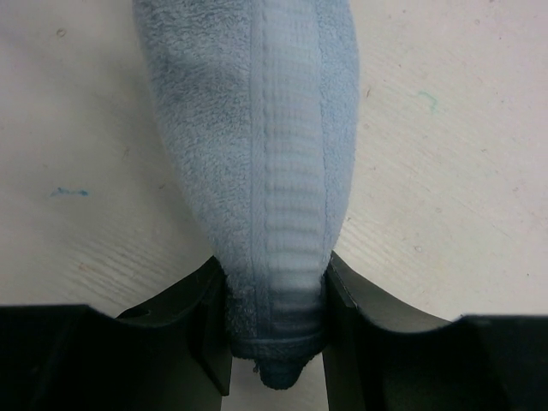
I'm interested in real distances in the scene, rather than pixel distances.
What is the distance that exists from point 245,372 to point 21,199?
0.13 m

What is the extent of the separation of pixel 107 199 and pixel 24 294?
0.06 meters

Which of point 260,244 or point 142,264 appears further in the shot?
point 142,264

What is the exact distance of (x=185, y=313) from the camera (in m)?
0.07

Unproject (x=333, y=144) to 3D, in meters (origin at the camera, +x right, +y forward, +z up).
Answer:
(0.018, 0.112, 0.022)

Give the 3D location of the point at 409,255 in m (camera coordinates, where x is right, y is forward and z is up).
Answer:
(0.070, 0.183, -0.024)

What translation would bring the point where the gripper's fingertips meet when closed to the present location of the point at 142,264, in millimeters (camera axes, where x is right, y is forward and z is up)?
(-65, 12, -8)

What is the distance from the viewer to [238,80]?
10.5cm

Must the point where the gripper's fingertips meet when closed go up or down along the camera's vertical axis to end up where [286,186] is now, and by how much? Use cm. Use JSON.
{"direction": "up", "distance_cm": 2.5}

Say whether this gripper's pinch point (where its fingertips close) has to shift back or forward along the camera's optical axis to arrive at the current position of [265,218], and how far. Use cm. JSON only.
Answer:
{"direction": "back", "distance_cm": 4.9}

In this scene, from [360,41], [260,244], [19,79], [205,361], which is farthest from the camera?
[360,41]

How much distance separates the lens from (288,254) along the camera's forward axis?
10.1cm

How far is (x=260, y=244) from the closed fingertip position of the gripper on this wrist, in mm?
50

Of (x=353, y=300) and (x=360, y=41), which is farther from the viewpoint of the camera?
(x=360, y=41)

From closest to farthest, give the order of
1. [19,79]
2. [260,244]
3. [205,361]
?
[205,361] < [260,244] < [19,79]

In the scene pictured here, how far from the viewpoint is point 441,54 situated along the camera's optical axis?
0.645 feet

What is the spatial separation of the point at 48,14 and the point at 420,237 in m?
0.22

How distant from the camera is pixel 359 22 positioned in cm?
19.0

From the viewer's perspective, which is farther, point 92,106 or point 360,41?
point 360,41

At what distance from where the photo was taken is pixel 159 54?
4.45 inches

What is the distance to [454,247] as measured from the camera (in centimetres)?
18.7

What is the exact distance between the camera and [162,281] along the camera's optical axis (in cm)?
16.2

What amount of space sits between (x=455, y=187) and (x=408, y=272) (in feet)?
0.18

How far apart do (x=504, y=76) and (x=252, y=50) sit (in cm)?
17.7

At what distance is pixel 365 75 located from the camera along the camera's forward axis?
0.19 metres

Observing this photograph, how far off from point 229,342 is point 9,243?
0.401 feet

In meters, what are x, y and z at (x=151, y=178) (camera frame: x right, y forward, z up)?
(-0.063, 0.165, 0.016)
